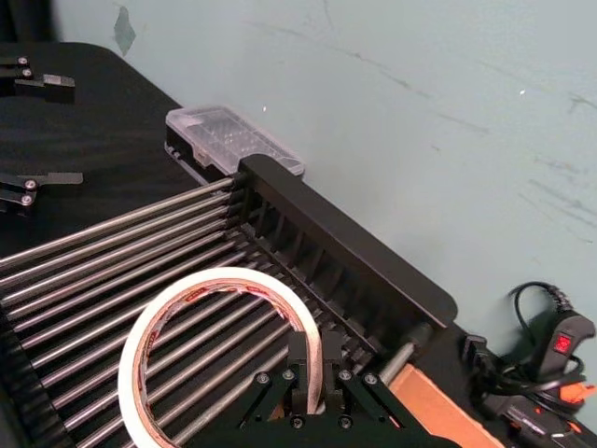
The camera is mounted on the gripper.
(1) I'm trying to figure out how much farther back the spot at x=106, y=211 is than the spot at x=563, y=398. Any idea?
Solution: 9.2 cm.
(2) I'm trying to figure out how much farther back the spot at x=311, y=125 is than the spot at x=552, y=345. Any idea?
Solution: 13.4 cm.
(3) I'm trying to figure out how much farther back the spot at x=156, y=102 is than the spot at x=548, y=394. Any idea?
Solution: 28.1 cm.
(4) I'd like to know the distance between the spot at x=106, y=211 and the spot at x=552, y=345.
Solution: 40.5 cm.
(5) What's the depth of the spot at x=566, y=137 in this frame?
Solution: 25.1 cm.
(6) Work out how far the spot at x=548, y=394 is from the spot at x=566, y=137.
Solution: 18.6 cm.
